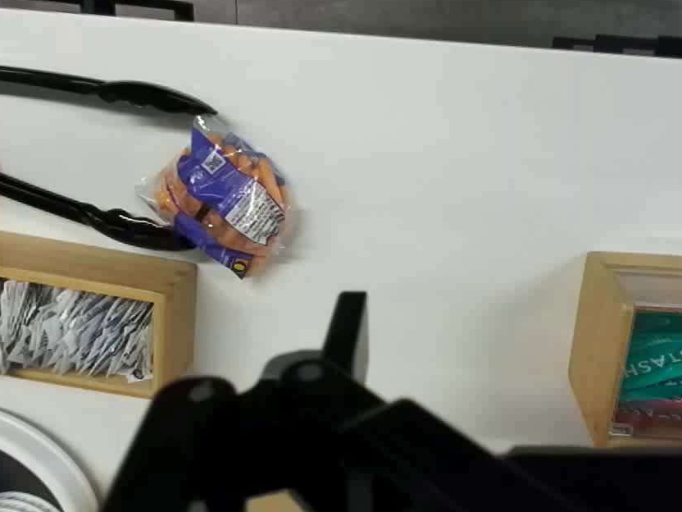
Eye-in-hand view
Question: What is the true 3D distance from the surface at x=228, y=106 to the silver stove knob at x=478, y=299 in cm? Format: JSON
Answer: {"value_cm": null}

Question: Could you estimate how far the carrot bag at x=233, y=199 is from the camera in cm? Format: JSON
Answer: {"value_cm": 45.1}

